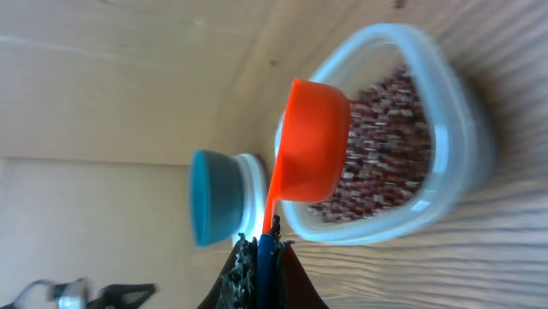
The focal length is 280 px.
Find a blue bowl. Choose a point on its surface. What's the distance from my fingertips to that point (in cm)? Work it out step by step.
Where the fingertips would meet: pixel (271, 255), depth ≈ 9.5 cm
Blue bowl: pixel (216, 176), depth ≈ 41.9 cm
Forward = object depth - fingertip depth = 41.9 - 9.5 = 32.4 cm
Right of the fingertips ≈ -8.3 cm
Down from the fingertips ≈ 0.0 cm
Straight-line distance = sqrt(forward^2 + right^2 + down^2) = sqrt(32.4^2 + (-8.3)^2 + 0.0^2) = 33.4 cm
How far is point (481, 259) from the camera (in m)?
0.172
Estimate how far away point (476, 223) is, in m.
0.175
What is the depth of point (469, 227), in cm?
17.9
